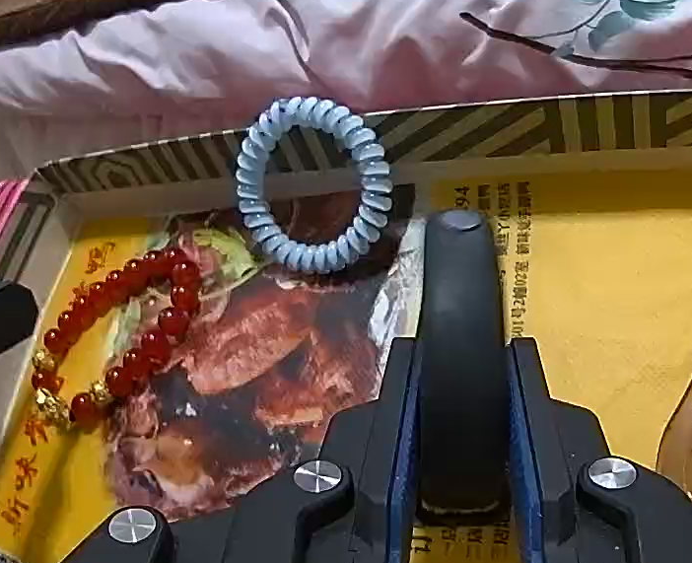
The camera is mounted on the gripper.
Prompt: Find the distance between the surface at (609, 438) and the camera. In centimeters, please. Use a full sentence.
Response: The surface at (609, 438) lies at roughly 13 centimeters from the camera.

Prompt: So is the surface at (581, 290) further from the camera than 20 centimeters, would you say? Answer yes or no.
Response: No.

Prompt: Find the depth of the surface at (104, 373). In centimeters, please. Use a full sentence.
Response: Seen from the camera, the surface at (104, 373) lies at a depth of 21 centimeters.

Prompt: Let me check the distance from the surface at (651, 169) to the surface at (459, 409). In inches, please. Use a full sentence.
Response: The distance from the surface at (651, 169) to the surface at (459, 409) is 4 inches.

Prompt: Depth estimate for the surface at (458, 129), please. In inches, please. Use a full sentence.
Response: The surface at (458, 129) is at a depth of 7 inches.

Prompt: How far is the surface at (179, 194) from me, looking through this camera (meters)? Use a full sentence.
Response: The distance between the lens and the surface at (179, 194) is 0.23 meters.

